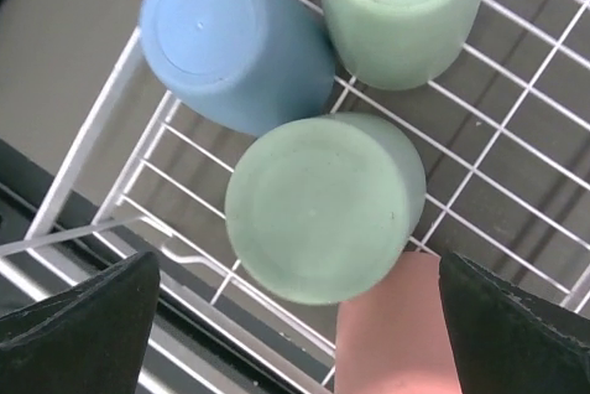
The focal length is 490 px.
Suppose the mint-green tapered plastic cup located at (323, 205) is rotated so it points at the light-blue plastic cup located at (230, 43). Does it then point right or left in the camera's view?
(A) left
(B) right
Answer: (A) left
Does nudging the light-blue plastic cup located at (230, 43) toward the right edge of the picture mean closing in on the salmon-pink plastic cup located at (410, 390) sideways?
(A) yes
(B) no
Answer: (A) yes
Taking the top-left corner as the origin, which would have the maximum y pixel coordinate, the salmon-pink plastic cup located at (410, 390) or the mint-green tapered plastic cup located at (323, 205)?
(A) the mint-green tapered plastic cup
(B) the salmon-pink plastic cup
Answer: (B) the salmon-pink plastic cup
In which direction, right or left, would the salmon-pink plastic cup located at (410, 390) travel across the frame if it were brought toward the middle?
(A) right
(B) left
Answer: (B) left
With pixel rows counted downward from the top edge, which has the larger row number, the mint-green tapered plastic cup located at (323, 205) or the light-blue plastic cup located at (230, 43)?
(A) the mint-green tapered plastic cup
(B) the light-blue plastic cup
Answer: (A) the mint-green tapered plastic cup
